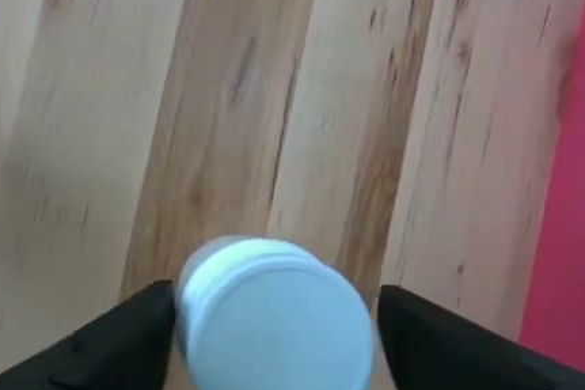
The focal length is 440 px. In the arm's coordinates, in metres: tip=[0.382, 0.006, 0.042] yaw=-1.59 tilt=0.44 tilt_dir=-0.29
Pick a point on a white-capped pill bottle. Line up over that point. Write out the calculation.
White-capped pill bottle: at (273, 339)
Going straight down, the gripper lands at: (284, 307)
Offset right in the picture ≈ -0.008 m
Offset up in the picture ≈ -0.003 m
Picture right, in the arm's axes = (cos(yaw), sin(yaw)) = (cos(-1.59), sin(-1.59)) = (-0.019, -1.000)
Picture up, in the arm's axes = (-sin(yaw), cos(yaw)) = (1.000, -0.019)
Move = offset right × picture right + offset up × picture up = -0.008 × (-0.019, -1.000) + (-0.003) × (1.000, -0.019) = (-0.003, 0.008) m
New position = tip + move = (0.382, 0.006) + (-0.003, 0.008) = (0.379, 0.014) m
Distance to move = √((-0.003)² + 0.008²) = 0.009 m
Already lined up (within 0.02 m)? 0.009 < 0.02, so yes
